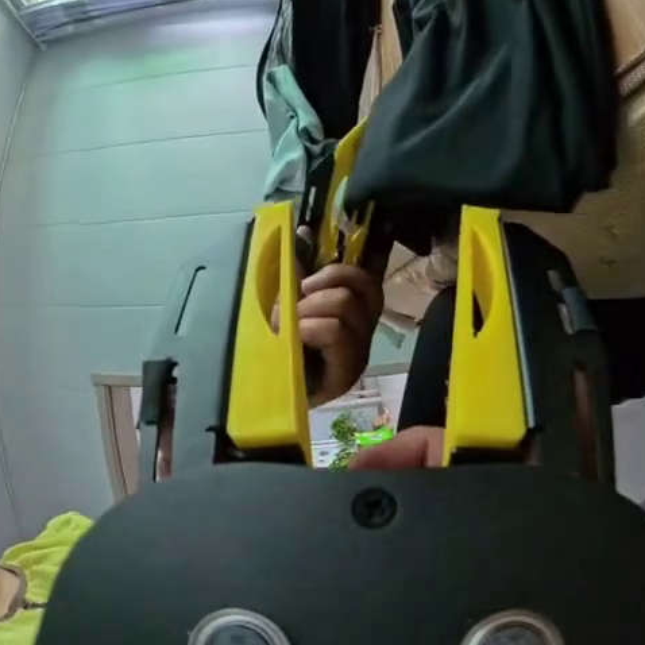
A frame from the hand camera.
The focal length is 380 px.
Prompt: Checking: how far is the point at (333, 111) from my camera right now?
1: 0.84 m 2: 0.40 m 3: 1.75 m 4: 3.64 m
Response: 1

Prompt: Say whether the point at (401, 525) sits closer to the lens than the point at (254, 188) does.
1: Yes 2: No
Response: 1

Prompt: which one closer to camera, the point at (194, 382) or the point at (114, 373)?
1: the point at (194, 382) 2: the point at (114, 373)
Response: 1

